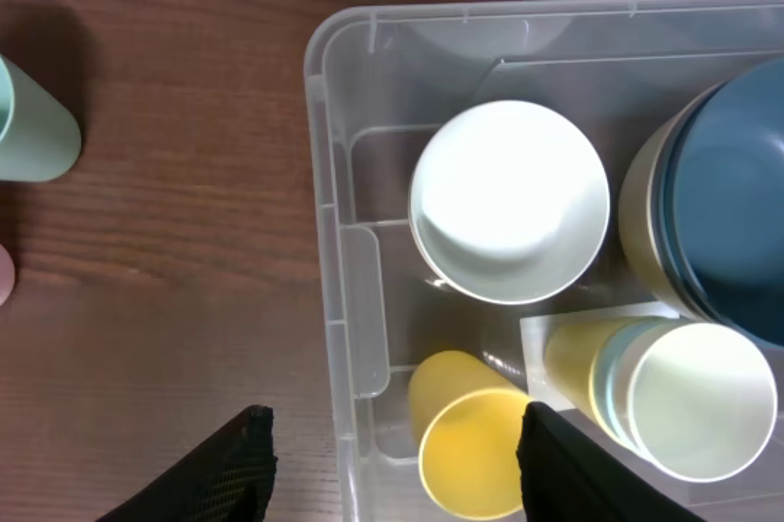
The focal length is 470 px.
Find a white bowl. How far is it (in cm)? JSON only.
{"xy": [510, 187], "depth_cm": 32.3}
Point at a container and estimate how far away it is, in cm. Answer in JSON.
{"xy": [626, 58], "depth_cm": 26.5}
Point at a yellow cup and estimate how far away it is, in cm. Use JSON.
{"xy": [478, 486], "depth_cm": 23.4}
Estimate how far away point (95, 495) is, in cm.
32.3
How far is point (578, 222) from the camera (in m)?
0.297
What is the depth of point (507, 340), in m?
0.347
